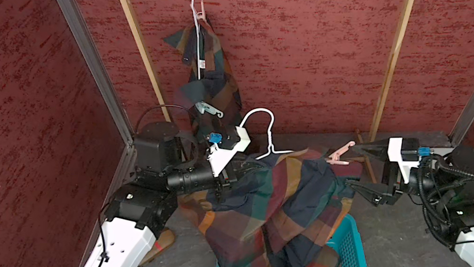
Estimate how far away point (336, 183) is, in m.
0.676
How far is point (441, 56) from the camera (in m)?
1.016
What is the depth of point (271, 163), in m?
0.634
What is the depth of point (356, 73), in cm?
105.4
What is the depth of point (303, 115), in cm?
119.3
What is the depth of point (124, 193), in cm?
50.8
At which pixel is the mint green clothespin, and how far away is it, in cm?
(202, 106), 69.8 cm
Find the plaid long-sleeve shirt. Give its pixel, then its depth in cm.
(268, 226), 76.8 cm
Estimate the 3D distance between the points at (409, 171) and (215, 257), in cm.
44.6
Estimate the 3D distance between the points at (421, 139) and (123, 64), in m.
1.022
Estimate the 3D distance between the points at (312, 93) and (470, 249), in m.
0.707
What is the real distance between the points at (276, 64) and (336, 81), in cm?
20.0
